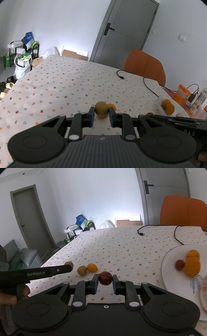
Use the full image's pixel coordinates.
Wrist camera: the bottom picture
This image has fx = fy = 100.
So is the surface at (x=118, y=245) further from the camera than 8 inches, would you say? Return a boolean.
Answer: True
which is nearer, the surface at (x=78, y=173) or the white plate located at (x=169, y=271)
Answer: The white plate located at (x=169, y=271) is closer.
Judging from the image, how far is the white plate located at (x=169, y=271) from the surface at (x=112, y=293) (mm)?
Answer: Roughly 124 millimetres.
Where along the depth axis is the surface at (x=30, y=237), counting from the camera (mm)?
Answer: The camera is 1850 millimetres from the surface at (x=30, y=237).
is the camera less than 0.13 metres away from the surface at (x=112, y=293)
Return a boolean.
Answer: False
